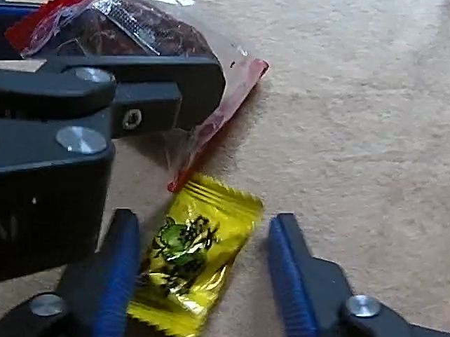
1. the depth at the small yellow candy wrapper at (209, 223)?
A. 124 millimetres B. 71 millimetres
A
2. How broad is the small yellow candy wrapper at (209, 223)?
24 millimetres
